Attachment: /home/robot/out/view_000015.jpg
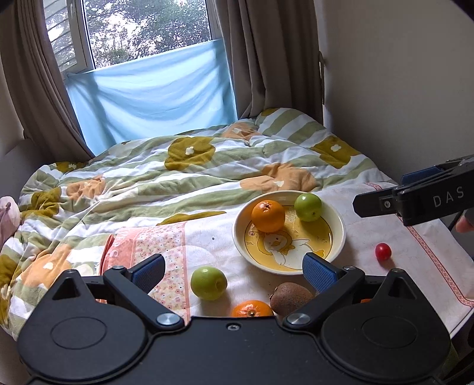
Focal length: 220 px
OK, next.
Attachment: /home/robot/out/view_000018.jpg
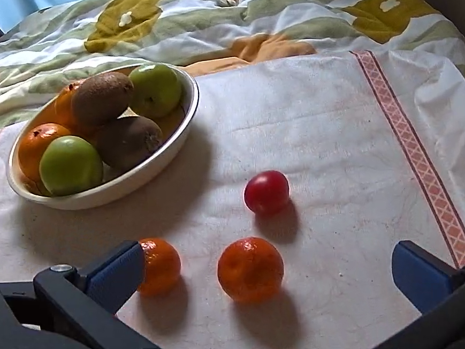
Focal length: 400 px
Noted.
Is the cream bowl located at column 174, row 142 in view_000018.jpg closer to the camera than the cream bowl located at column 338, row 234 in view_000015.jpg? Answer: yes
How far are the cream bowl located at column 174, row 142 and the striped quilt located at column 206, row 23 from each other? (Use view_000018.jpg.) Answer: 66cm
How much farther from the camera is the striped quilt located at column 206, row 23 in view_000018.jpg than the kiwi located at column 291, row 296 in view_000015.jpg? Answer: 63cm
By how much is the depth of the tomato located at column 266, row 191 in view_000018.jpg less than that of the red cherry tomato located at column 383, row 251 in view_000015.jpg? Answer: 5cm
